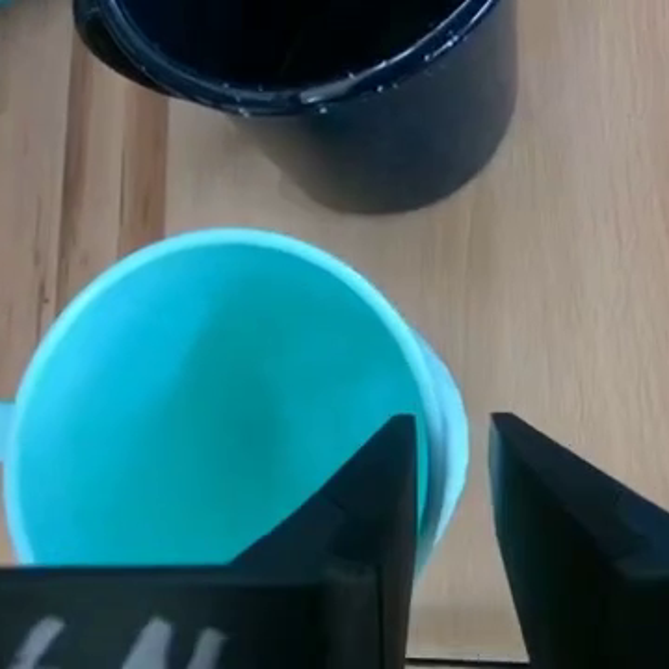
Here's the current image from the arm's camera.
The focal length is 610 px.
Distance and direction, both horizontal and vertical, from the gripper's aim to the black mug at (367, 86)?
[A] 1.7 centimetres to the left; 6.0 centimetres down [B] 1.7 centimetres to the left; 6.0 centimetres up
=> B
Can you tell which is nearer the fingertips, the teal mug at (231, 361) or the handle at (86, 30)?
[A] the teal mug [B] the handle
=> A
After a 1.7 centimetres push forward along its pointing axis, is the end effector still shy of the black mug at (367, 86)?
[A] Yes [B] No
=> A
